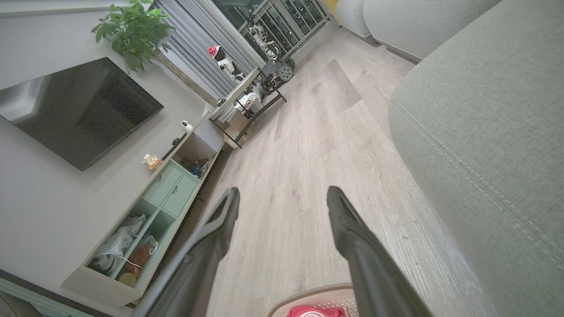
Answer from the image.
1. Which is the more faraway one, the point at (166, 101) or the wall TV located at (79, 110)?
The point at (166, 101) sits farther back.
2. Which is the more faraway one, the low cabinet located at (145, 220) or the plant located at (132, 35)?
The plant sits farther back.
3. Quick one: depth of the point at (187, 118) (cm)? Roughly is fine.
Around 283cm.
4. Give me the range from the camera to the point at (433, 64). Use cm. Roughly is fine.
About 39cm from the camera.
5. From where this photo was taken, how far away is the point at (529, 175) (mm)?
Depth: 188mm.
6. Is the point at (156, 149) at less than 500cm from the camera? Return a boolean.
True
